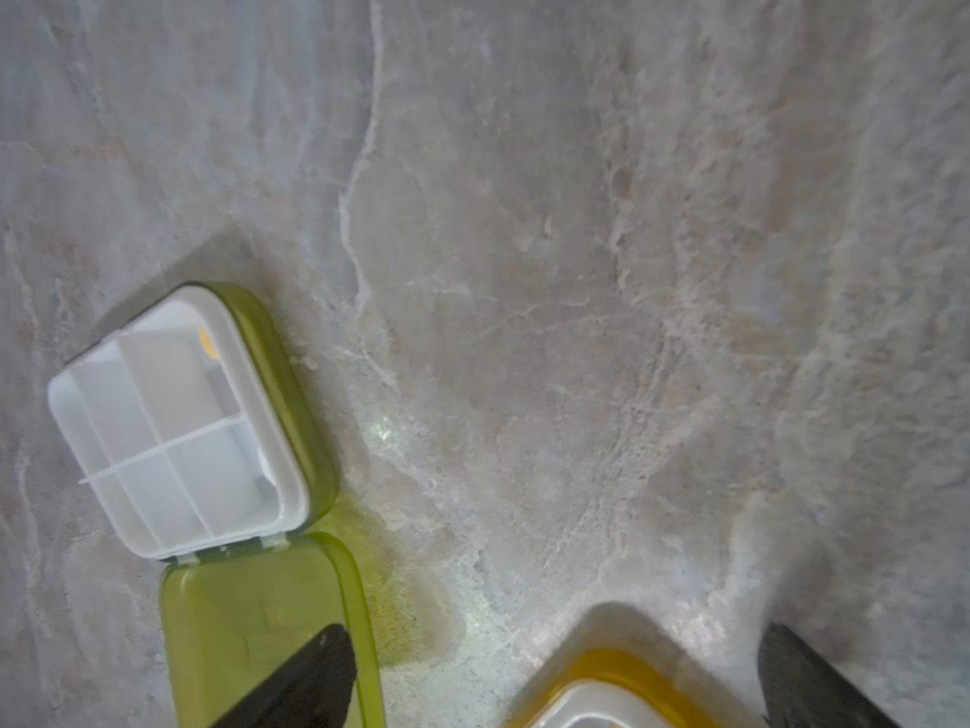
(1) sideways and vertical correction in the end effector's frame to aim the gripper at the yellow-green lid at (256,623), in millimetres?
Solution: 106 millimetres to the left, 48 millimetres down
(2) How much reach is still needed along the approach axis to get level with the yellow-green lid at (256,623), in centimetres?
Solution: ~4.1 centimetres
